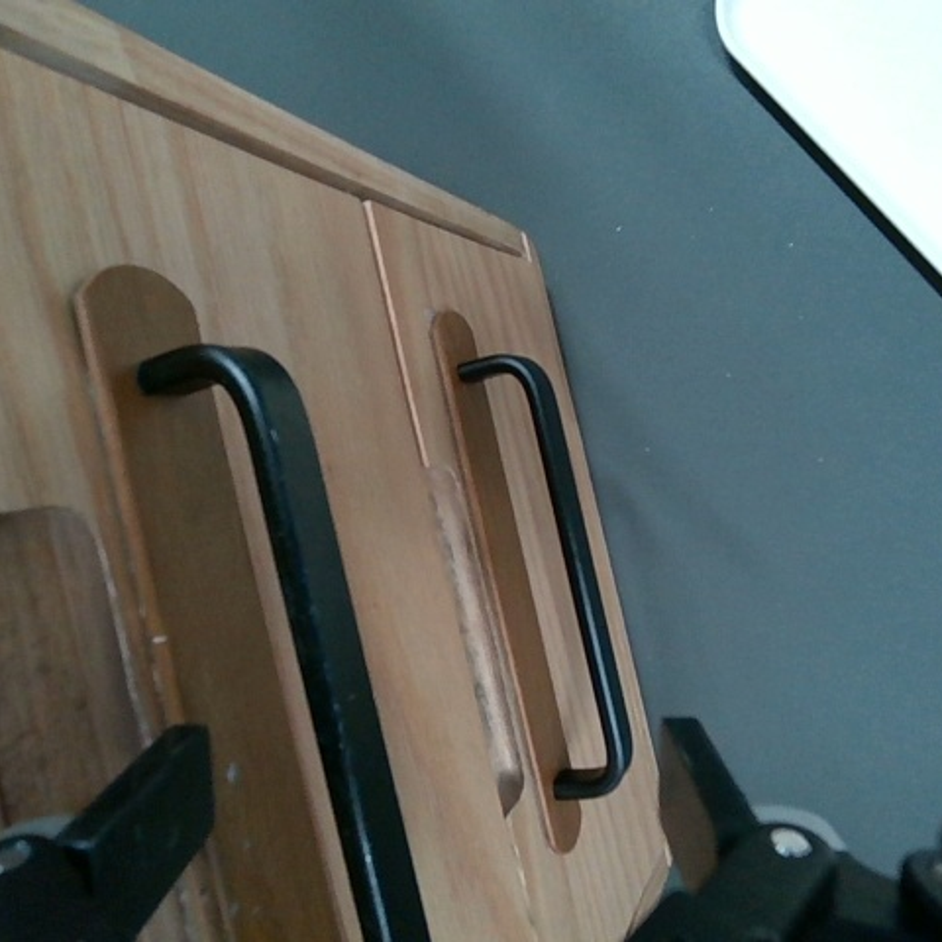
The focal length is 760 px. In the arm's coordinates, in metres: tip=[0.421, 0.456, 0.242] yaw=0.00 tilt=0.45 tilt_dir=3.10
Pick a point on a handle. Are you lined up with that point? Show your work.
Handle: at (574, 784)
Going straight down, the gripper lands at: (428, 731)
Error right in the image ~ -0.012 m, ignoring height (the point only appears right of the landing spot because of the viewpoint)
Error up in the image ~ -0.076 m
Image right, in the arm's axes = (cos(yaw), sin(yaw)) = (cos(0.00), sin(0.00)) = (1.000, 0.000)
Image up, in the arm's axes = (-sin(yaw), cos(yaw)) = (0.000, 1.000)
Move = error right * image right + error up * image up = -0.012 * (1.000, 0.000) + (-0.076) * (0.000, 1.000) = (-0.012, -0.076) m
Target = tip + move = (0.421, 0.456) + (-0.012, -0.076) = (0.409, 0.380) m
Length of the move = sqrt((-0.012)**2 + (-0.076)**2) = 0.077 m
Lined up (within 0.02 m)? 0.077 >= 0.02, so no
